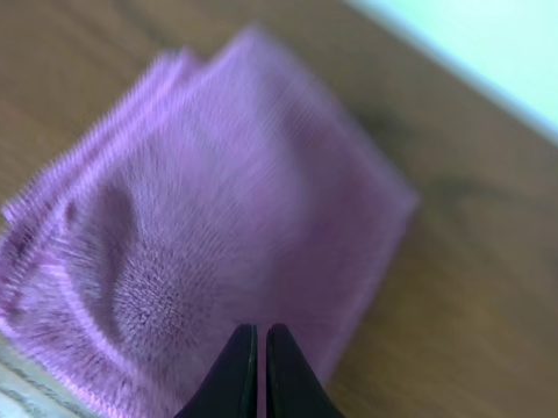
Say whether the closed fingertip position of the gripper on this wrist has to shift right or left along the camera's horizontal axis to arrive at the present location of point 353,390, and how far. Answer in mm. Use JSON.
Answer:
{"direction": "right", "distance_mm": 49}

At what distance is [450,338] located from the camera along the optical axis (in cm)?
24.6

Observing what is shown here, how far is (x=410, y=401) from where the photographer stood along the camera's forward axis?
9.06 inches

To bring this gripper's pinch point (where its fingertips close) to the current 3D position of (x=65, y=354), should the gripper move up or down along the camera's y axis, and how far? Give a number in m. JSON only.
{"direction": "down", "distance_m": 0.027}

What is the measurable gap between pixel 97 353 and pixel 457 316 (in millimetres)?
216

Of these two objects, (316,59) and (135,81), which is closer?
(135,81)

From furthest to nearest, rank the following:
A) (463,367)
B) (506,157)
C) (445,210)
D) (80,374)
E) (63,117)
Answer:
(506,157) → (445,210) → (463,367) → (63,117) → (80,374)

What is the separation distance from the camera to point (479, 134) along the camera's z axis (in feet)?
0.951

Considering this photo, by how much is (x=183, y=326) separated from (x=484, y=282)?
8.11 inches

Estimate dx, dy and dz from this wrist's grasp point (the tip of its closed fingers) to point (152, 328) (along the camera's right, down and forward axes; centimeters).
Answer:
(-5.0, 1.8, 6.7)

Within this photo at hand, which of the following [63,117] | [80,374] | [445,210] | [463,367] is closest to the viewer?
[80,374]

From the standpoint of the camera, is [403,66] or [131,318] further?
[403,66]

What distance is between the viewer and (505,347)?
25.6cm

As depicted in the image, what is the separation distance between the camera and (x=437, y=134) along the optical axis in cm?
27.9

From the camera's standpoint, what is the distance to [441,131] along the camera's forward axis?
11.04 inches

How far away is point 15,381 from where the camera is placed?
0.579 feet

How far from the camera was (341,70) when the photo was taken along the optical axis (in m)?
0.268

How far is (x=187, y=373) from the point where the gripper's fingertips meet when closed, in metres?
0.086

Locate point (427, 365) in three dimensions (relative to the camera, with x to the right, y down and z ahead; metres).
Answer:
(0.092, 0.097, 0.238)

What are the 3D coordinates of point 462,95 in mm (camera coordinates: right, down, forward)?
(139, -86, 294)

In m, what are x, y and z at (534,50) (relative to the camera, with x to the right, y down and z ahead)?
(0.184, -0.115, 0.280)

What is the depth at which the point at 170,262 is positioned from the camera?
6.65 inches

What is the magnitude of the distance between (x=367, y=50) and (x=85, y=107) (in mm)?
197

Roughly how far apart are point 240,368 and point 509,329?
25.6 cm

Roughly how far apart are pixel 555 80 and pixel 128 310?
33.2cm

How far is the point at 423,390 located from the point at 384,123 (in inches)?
6.90

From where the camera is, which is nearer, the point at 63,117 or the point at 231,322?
the point at 231,322
